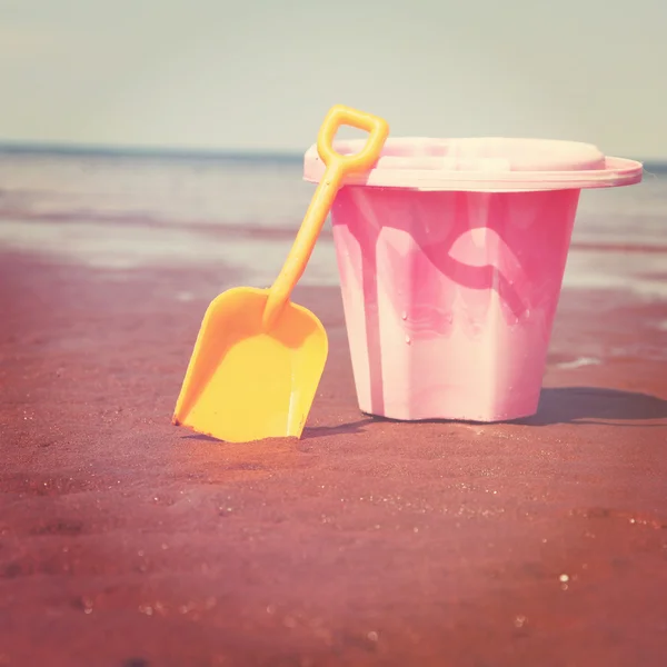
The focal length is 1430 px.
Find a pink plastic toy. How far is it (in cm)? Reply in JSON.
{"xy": [458, 268], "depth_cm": 84.0}
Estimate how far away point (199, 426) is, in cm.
81.1
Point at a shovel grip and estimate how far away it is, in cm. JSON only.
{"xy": [325, 196], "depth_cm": 82.0}
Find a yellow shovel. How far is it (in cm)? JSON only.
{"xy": [269, 328], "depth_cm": 83.0}
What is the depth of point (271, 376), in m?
0.833
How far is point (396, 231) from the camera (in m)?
0.840
